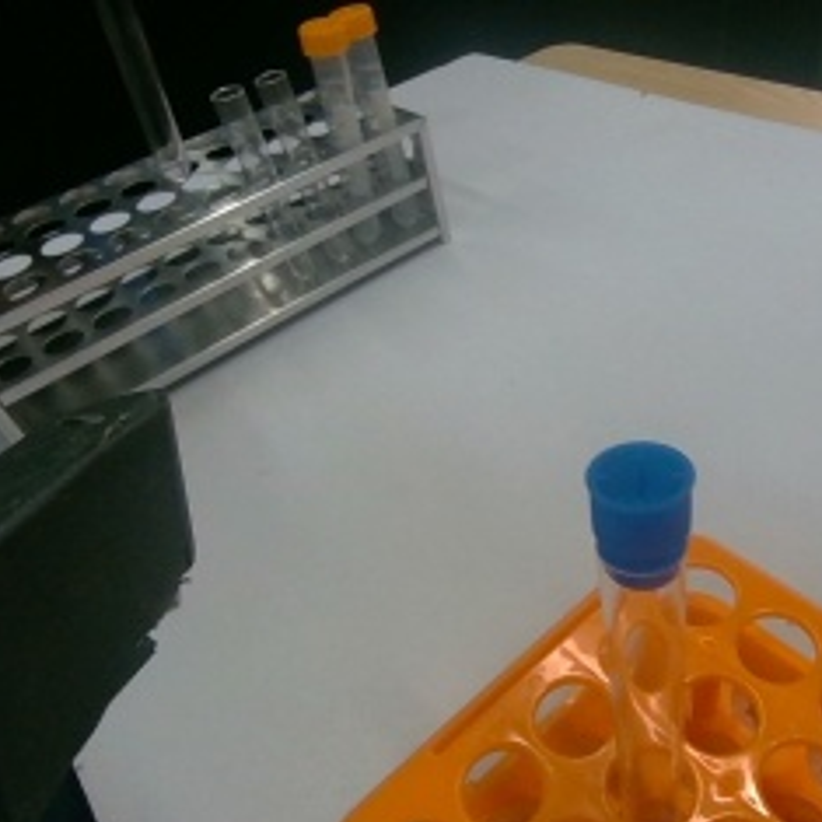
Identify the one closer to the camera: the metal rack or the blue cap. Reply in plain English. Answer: The closer one is the blue cap.
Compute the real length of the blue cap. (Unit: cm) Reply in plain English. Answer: Around 2.2 cm, longest side.
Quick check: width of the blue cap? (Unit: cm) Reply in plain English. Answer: Probably around 1.4 cm.
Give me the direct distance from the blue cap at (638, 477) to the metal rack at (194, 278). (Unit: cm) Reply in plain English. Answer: Close to 30.6 cm.
